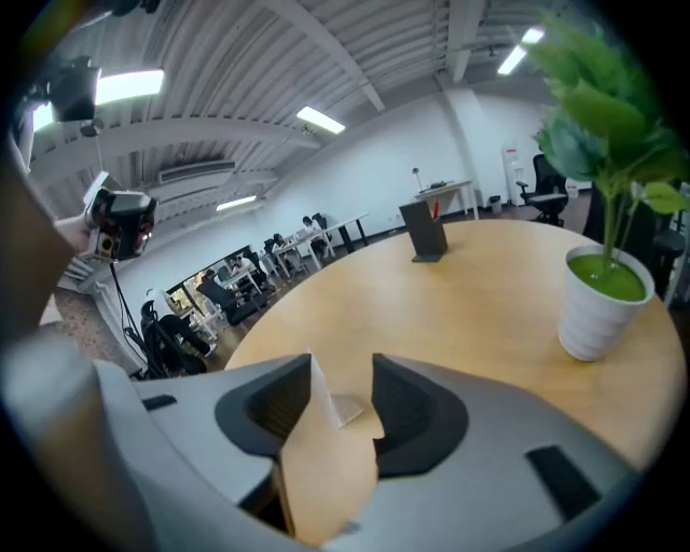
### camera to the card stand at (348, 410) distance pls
Around 0.171m.

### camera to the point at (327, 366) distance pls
Around 0.255m.

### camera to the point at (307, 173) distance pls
Around 4.007m.

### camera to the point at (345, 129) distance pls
Around 3.060m.

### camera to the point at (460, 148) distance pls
Around 2.383m.

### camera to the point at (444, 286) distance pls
Around 0.305m.

